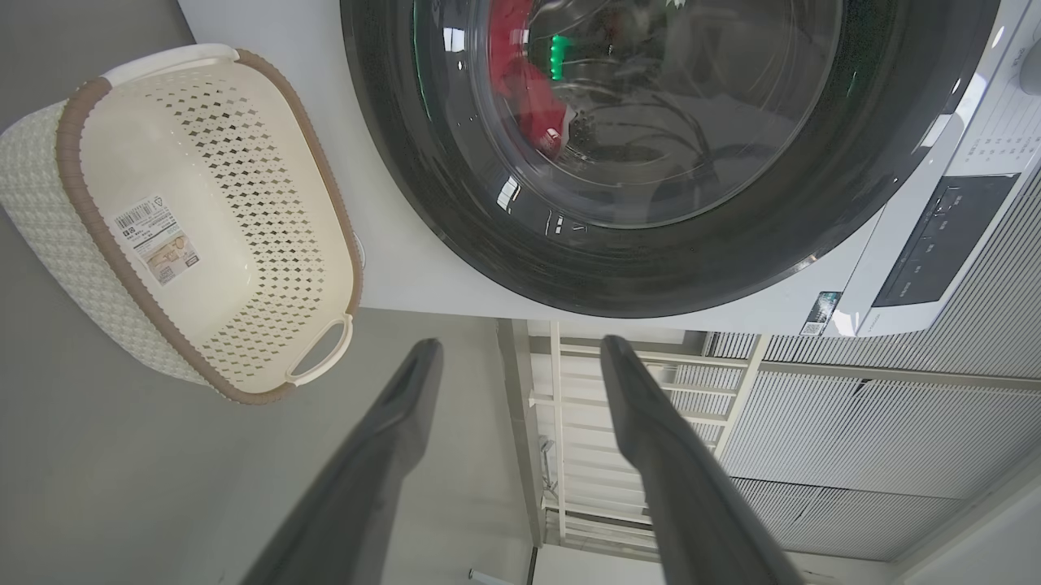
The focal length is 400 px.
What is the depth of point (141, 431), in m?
0.403
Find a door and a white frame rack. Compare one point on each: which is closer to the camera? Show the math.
Door: pixel (406, 162), depth: about 39.6 cm
White frame rack: pixel (558, 422), depth: about 215.7 cm
Compare the depths: 39.6 < 215.7
Closer to the camera: door
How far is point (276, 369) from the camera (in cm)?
41.9
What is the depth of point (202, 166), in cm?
44.3
